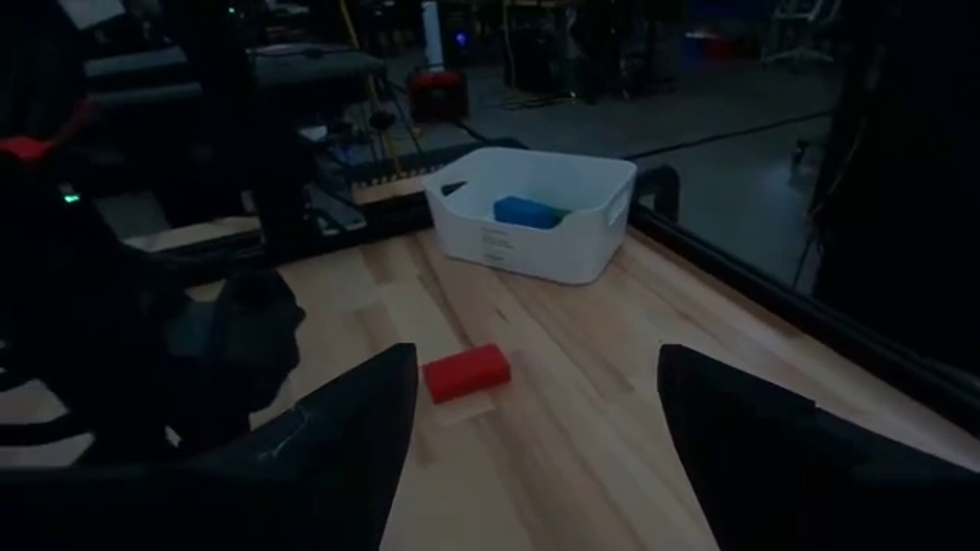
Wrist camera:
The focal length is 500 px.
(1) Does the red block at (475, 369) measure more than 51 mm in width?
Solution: Nope.
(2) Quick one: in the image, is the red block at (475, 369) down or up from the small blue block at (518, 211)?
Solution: down
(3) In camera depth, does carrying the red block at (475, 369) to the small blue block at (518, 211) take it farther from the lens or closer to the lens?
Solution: farther
